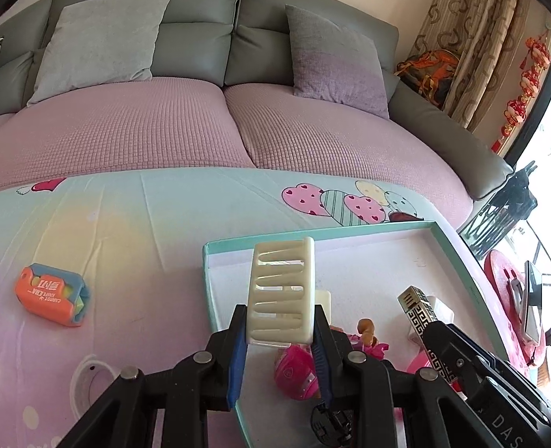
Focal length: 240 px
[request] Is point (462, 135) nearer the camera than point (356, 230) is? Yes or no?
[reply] no
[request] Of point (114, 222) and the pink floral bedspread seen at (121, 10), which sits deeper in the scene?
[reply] no pink floral bedspread in this image
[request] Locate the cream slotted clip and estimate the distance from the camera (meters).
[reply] (282, 293), 0.102 m
